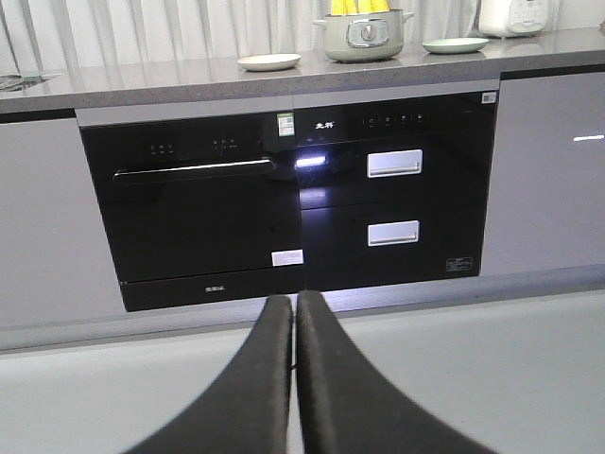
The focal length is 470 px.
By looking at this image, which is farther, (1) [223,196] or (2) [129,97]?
(1) [223,196]

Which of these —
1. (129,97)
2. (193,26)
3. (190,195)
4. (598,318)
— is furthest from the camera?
(193,26)

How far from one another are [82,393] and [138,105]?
2.859ft

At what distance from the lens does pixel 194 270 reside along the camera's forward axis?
58.06 inches

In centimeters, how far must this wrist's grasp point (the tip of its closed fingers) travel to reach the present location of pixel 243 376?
4.0

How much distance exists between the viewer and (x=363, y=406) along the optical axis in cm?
7.0

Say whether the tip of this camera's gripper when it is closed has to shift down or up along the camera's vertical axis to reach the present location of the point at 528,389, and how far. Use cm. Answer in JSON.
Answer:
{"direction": "down", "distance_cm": 44.8}

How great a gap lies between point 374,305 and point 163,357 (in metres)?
0.72

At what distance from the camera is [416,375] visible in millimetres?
1316

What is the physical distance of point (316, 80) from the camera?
1264 mm

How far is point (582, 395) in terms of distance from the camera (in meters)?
1.20

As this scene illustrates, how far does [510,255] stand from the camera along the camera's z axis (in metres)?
1.56

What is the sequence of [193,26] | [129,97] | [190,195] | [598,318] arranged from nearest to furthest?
[129,97], [190,195], [598,318], [193,26]

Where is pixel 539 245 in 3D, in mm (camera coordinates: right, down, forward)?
(817, 124, 1548)

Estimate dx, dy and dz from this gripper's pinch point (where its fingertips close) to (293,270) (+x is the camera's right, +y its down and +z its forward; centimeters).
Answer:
(0.8, 17.2, 139.2)

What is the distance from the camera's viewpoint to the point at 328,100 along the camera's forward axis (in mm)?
1297

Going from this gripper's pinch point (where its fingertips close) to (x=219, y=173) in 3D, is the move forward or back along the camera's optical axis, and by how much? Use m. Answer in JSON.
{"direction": "forward", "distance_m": 1.217}

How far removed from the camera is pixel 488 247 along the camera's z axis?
5.046 feet

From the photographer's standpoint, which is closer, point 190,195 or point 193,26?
point 190,195

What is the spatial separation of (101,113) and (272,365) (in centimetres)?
130.8

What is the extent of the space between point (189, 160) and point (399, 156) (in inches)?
24.11

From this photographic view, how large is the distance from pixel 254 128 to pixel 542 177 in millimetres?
891

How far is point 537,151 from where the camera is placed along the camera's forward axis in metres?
1.41

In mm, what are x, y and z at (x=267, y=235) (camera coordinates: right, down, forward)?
(-74, 88, 1450)

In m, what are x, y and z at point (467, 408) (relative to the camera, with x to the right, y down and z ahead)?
(0.450, 0.510, 1.200)

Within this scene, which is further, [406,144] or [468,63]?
[406,144]

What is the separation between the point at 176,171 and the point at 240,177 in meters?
0.18
